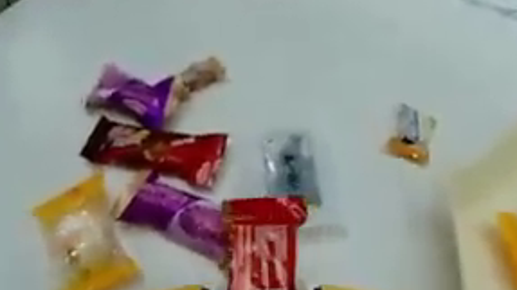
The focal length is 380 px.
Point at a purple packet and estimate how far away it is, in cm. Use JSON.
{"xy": [190, 218], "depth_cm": 19.0}
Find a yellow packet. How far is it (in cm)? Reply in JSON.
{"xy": [94, 267], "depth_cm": 17.8}
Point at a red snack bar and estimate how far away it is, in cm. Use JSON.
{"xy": [181, 155], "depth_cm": 22.4}
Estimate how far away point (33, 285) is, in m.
0.18
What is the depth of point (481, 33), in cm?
29.2
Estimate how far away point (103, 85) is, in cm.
27.3
